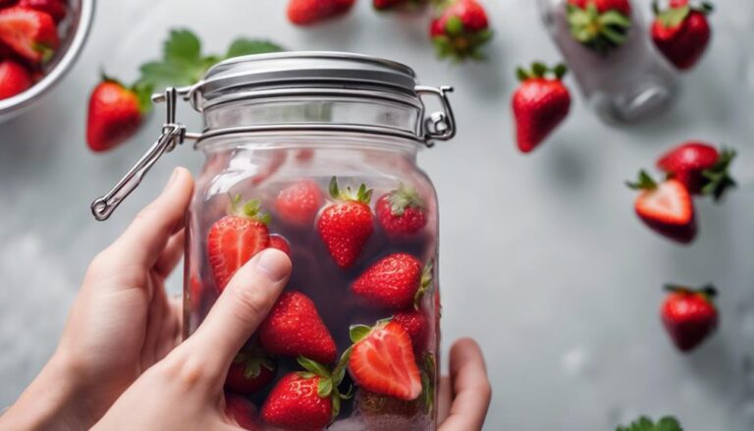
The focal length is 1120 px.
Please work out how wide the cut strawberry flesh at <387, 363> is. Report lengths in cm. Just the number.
3.2
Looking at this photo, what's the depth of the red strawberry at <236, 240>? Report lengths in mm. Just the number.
461
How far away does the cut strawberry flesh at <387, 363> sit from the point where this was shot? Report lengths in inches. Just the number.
18.0
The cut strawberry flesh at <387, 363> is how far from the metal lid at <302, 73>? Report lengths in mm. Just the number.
125
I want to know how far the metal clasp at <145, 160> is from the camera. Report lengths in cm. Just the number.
48.9
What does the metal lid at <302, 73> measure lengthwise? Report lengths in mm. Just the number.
93
